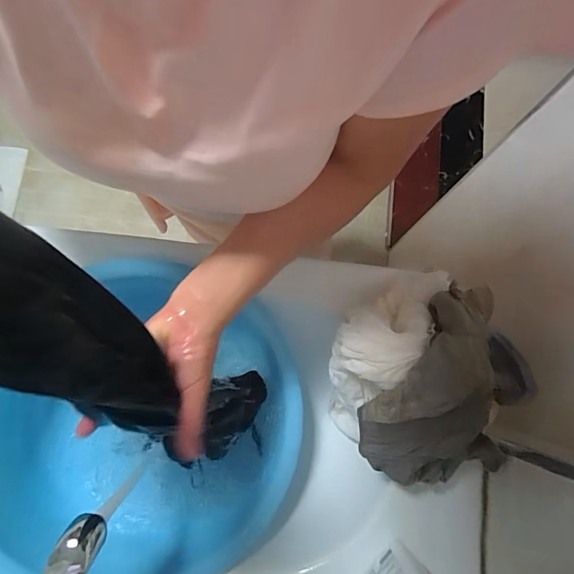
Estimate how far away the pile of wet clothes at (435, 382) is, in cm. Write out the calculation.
Edge pixels: (397, 284), (397, 483)
True size ≈ 21.4 cm
Size in the image = 483 - 284 = 199 px
Focal length ≈ 400 px
Distance from the camera = focal length * true size / size in the image = 400 * 21.4 / 199 = 43.0 cm
